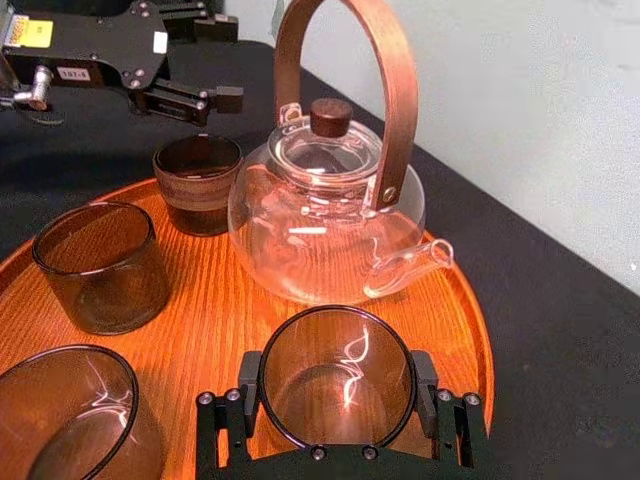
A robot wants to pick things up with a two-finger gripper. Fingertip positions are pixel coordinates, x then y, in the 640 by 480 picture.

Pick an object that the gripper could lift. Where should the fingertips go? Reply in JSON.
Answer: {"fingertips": [[31, 295], [176, 245]]}

